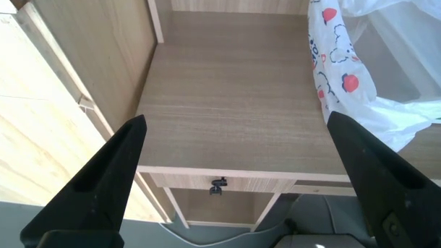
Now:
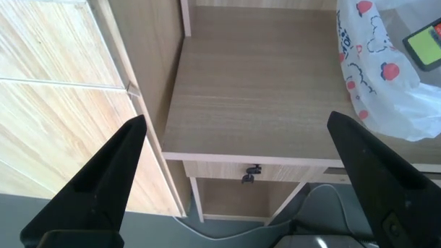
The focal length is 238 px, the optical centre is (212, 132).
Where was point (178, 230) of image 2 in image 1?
[165, 236]
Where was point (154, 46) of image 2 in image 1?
[114, 56]
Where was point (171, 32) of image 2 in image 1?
[139, 40]
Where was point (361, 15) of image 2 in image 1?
[325, 23]
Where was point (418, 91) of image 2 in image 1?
[376, 104]
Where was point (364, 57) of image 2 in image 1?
[327, 67]
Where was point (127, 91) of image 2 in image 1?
[79, 104]
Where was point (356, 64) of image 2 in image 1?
[323, 73]
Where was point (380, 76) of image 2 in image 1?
[341, 87]
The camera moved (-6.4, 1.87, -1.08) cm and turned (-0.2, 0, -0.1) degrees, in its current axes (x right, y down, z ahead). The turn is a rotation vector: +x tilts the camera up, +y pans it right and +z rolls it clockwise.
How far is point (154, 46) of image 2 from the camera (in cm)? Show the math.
In image 1: (114, 56)
Lens distortion: small
With the camera's turn undone = (114, 56) rotated by (0.2, 0, 0.1) degrees = (114, 55)
Parallax in x = 114 − 154 = -40 px
Pixels from centre = 114 − 212 = -98 px
Depth = (focal length × move right − pixels from centre × move ahead) / parallax = (238 × (-6.4) − (-98) × (-1.08)) / (-40) = (-1523.2 − 105.84) / (-40) = -1629.04 / (-40) = 40.7 cm
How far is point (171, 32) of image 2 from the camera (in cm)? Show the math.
In image 1: (139, 40)
Lens distortion: small
With the camera's turn undone = (139, 40) rotated by (0.2, 0, 0.1) degrees = (139, 39)
Parallax in x = 139 − 171 = -32 px
Pixels from centre = 139 − 212 = -73 px
Depth = (focal length × move right − pixels from centre × move ahead) / parallax = (238 × (-6.4) − (-73) × (-1.08)) / (-32) = (-1523.2 − 78.84) / (-32) = -1602.04 / (-32) = 50.1 cm
